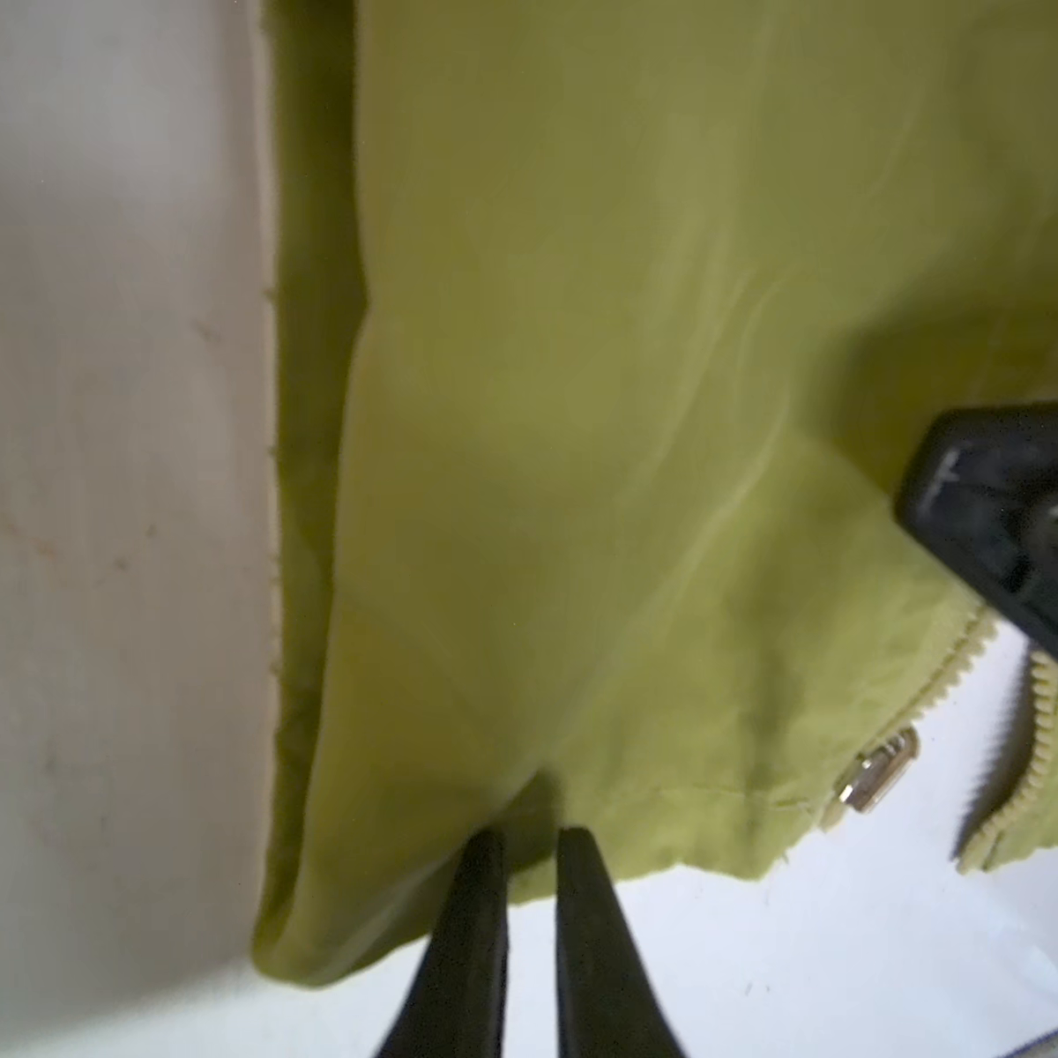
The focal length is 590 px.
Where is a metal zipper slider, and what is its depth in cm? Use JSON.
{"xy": [880, 769], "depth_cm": 12.7}
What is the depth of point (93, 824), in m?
0.076
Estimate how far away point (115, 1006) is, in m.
0.084
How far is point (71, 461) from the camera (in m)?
0.064
